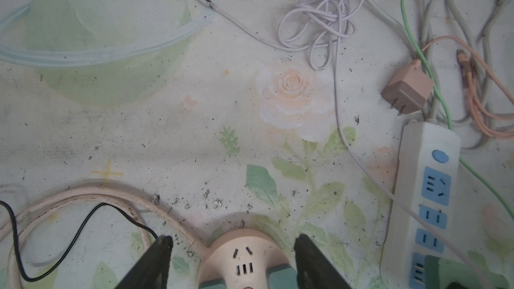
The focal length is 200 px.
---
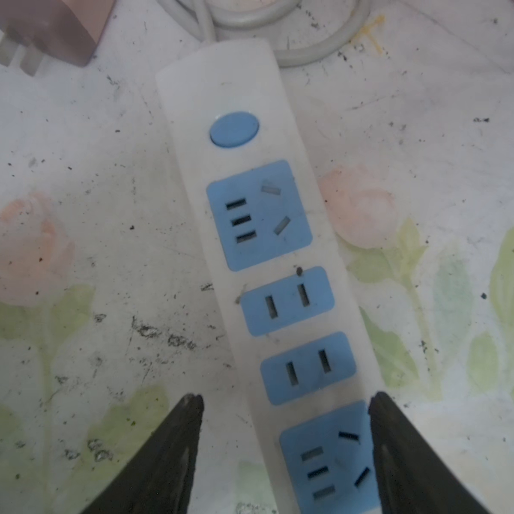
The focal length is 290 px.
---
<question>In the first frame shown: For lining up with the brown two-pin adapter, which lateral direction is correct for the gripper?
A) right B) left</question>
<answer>A) right</answer>
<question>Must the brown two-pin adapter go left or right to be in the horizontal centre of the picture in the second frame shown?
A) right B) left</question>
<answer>A) right</answer>
